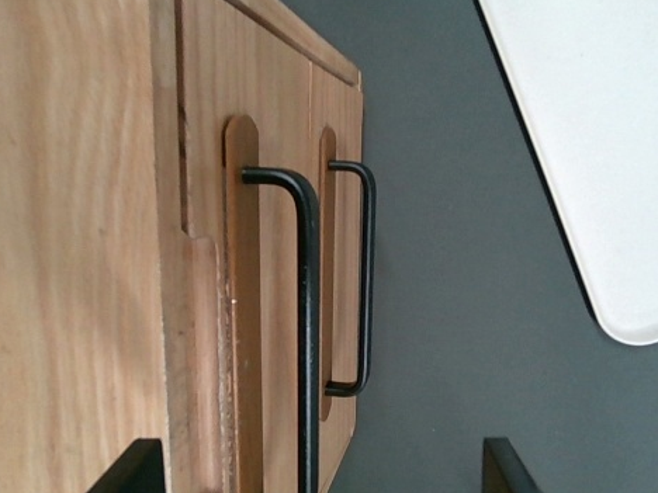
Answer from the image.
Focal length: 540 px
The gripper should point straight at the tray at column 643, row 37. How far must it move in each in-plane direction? Roughly 23.8 cm right and 19.5 cm up.
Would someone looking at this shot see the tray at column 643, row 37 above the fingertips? Yes.
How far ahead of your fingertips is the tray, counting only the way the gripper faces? Roughly 29.6 cm.
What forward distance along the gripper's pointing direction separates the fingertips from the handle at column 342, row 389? About 23.2 cm, forward only.
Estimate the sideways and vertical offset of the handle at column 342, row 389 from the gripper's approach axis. It's 0.2 cm right and 6.9 cm down.
